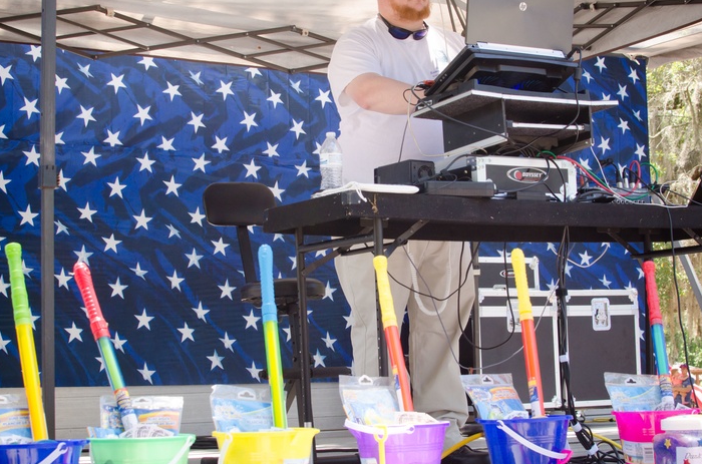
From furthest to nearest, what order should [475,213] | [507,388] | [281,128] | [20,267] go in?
[281,128]
[475,213]
[507,388]
[20,267]

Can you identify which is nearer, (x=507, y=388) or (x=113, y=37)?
(x=507, y=388)

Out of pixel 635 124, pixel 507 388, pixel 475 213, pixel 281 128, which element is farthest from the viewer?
pixel 635 124

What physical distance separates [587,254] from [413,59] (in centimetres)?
378

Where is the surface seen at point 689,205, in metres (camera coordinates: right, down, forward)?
(1.03, -0.08, 2.81)

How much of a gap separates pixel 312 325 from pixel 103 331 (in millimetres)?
4160

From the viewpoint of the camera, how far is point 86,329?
5.30m

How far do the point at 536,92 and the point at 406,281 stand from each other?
868 mm

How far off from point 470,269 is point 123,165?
2916mm

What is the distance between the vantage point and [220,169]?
19.1 ft

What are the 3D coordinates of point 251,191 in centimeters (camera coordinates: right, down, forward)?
(-46, -18, 420)

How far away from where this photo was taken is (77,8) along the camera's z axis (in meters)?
4.91

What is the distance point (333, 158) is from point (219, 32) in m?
2.92

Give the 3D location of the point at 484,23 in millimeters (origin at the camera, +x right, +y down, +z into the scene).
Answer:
(385, -601, 2659)

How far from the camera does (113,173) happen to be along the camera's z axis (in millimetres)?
5542

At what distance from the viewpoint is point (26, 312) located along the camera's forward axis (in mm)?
1518

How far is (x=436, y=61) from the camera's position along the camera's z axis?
11.2 feet

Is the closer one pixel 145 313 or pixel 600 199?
pixel 600 199

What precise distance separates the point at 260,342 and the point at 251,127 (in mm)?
1378

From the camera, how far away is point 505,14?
2689 millimetres

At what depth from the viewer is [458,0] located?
5.17 metres

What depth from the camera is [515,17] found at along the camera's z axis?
271 cm
